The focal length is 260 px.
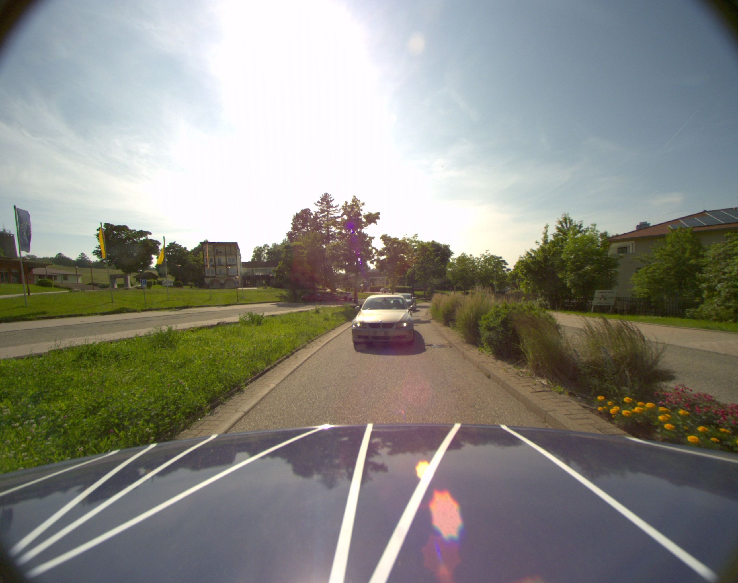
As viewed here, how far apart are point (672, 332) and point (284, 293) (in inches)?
1741

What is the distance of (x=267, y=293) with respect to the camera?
43.2 meters

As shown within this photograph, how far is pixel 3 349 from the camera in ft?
28.5

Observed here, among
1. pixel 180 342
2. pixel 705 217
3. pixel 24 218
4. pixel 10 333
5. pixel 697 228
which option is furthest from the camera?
pixel 705 217

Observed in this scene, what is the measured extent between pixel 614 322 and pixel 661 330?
85.2 inches

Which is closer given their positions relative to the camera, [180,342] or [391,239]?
[180,342]

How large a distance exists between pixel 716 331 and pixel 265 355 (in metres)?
13.5

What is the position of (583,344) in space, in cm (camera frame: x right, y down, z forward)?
(289, 67, 352)

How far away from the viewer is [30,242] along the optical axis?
1905 cm

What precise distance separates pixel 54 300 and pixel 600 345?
34545mm

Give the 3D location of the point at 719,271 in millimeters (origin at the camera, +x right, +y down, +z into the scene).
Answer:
(12370, -819, 9170)

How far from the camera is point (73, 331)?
12.5 meters

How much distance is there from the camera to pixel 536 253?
17165mm

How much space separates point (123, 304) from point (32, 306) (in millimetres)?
5353

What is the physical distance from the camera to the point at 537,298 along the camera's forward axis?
1779 centimetres

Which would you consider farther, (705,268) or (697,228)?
(697,228)

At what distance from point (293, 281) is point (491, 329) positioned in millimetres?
36040

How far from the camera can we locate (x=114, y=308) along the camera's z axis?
887 inches

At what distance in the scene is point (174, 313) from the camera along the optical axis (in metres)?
21.9

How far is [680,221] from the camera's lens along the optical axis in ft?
99.3

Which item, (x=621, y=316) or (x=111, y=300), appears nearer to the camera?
(x=621, y=316)

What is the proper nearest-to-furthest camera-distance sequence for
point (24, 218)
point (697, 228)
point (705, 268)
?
point (705, 268) → point (24, 218) → point (697, 228)

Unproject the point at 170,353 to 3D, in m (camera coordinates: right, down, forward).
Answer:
(-4.24, 1.26, 5.48)
